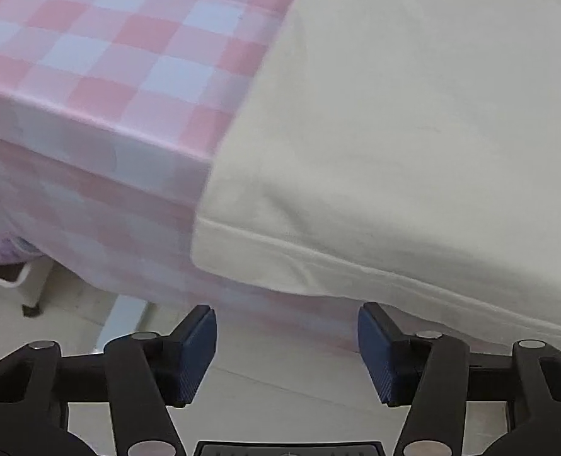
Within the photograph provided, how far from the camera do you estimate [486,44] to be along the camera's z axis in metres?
0.259

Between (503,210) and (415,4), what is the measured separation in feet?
0.504

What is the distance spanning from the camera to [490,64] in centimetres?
24.7

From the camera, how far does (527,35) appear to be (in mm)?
284

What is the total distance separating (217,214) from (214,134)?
0.032 m

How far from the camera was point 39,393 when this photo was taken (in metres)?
0.074

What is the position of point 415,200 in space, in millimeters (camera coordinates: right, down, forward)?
(53, -11, 181)

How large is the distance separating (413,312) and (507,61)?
0.173 meters

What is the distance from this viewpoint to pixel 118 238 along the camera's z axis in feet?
0.803

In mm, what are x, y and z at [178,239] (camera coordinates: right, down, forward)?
(-50, 6, 227)

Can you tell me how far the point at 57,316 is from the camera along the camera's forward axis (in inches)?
33.21

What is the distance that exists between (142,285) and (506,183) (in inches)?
8.65

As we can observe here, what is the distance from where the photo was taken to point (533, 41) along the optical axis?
280mm

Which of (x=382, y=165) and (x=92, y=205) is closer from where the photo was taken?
(x=382, y=165)

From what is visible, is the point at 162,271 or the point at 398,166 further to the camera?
the point at 162,271

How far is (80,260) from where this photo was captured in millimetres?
289

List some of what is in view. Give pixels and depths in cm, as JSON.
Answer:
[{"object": "cream T-shirt", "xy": [479, 94], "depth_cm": 22.8}, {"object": "pink checked tablecloth", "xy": [88, 43], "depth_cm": 19.4}]

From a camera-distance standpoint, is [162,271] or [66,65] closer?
[66,65]
